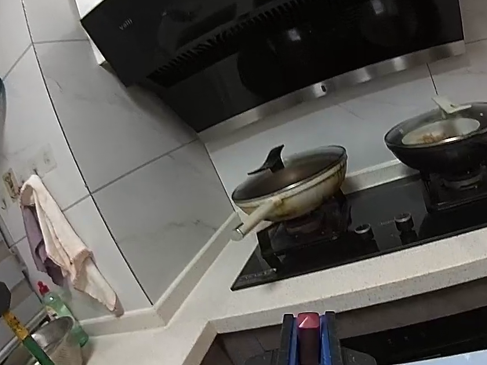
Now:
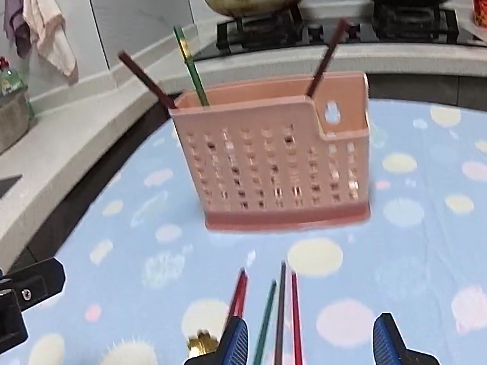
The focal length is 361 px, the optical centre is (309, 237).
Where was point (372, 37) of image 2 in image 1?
[426, 220]
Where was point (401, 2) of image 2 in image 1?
[450, 169]
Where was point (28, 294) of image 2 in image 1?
moved
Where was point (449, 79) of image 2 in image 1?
out of view
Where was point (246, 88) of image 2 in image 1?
out of view
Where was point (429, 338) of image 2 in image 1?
out of view
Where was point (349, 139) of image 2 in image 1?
out of view
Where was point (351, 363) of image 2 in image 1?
out of view
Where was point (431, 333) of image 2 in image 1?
out of view
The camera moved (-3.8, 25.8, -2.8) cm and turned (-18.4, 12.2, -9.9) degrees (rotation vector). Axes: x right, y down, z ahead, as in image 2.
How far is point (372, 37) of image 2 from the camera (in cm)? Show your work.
In image 1: (426, 220)
Lens distortion: too large to triangulate
Depth by eye ≈ 78.6 cm
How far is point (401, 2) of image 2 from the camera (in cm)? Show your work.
In image 1: (450, 169)
Lens distortion: too large to triangulate
Depth by eye ≈ 78.9 cm
